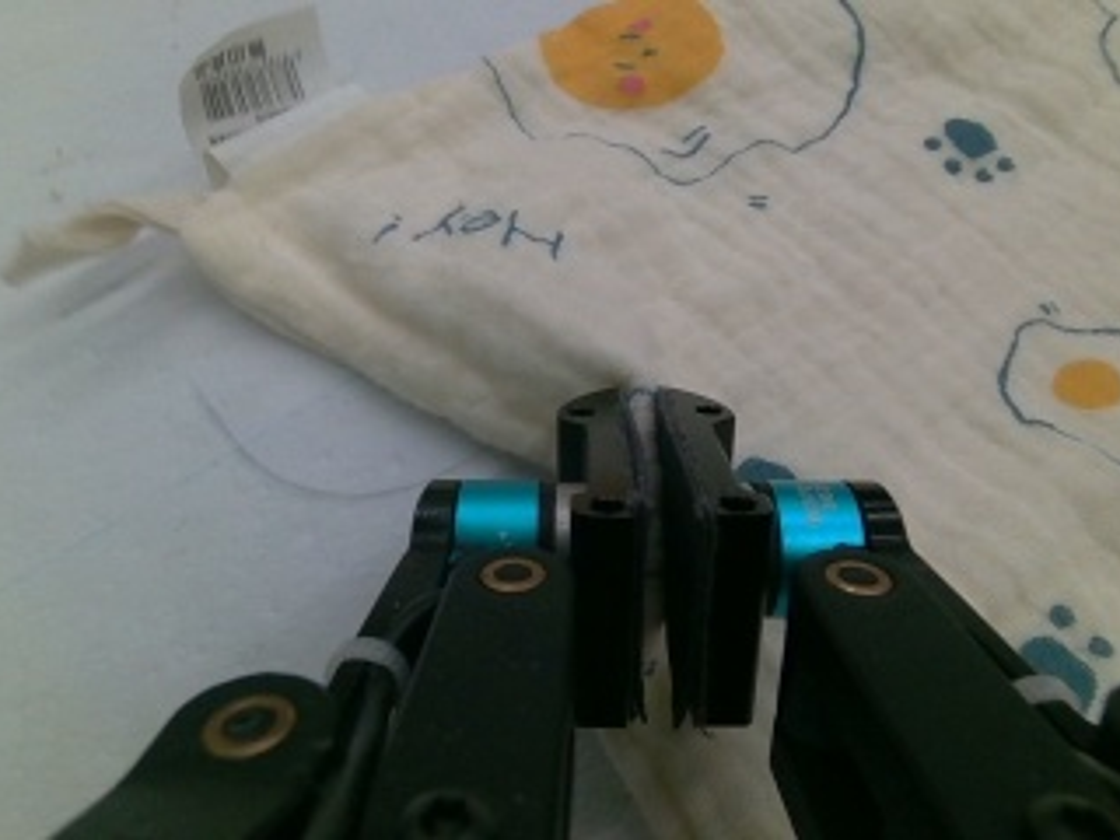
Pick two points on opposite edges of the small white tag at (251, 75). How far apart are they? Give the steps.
True span ~ 2.7 cm
Edge pixels: (183, 110), (320, 41)
Span in pixels = sqrt((320 - 183)**2 + (110 - 41)**2) = 153 px
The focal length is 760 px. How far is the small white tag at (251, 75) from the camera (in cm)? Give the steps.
Depth = focal length * true span / span in pixels = 760 * 2.7 / 153 = 13.4 cm
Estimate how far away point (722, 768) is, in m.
0.08
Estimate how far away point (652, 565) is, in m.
0.09
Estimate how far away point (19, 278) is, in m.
0.14
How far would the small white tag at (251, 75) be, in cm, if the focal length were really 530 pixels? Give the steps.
Depth = focal length * true span / span in pixels = 530 * 2.7 / 153 = 9.4 cm
